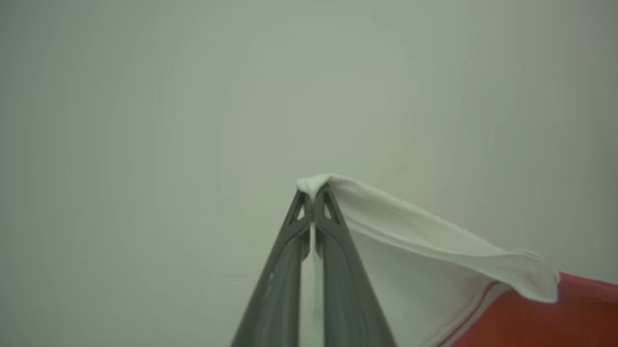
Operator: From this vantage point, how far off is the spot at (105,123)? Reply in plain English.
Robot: In this image, the depth of the spot at (105,123) is roughly 299mm.
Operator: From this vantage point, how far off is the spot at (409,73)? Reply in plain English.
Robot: In this image, the depth of the spot at (409,73) is roughly 404mm.
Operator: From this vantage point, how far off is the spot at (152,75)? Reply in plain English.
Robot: In this image, the depth of the spot at (152,75) is roughly 321mm.
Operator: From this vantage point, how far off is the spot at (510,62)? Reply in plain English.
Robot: In this image, the depth of the spot at (510,62) is roughly 440mm.
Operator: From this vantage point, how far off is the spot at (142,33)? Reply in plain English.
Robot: In this image, the depth of the spot at (142,33) is roughly 318mm.
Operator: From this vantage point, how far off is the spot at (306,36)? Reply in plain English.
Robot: In this image, the depth of the spot at (306,36) is roughly 378mm.
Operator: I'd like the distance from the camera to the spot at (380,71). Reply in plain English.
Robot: Measured from the camera, the spot at (380,71) is 396mm away.
